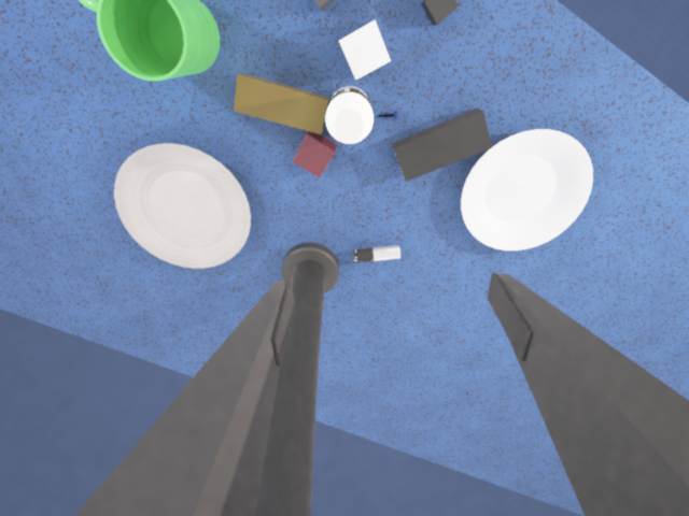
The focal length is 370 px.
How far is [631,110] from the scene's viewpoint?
1.516ft

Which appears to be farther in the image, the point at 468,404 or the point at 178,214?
the point at 468,404

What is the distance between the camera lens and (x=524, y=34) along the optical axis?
0.423m

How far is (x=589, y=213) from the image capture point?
533mm

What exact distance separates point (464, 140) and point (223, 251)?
37.3 centimetres

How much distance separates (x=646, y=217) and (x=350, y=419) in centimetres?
63.5

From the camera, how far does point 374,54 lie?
398 mm

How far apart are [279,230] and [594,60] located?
456 millimetres

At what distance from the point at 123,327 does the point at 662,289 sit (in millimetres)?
920

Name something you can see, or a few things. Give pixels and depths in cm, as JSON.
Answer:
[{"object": "mug", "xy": [157, 36], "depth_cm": 42.6}, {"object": "block", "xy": [314, 153], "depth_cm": 45.5}, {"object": "bolt", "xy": [390, 115], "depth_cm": 46.4}, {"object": "bottle", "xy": [349, 115], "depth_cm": 36.2}, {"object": "cube", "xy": [365, 49], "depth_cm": 39.7}]

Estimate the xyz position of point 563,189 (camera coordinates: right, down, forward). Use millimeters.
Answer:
(303, -95, 507)

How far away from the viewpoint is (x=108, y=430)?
6.624 ft

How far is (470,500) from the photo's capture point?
2325mm

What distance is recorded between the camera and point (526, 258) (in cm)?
57.2

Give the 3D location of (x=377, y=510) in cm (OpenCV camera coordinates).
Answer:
(21.5, 165.4, 240.1)

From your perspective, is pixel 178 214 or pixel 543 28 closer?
pixel 543 28

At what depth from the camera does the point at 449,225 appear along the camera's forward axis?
1.790 ft

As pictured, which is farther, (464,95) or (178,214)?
(178,214)
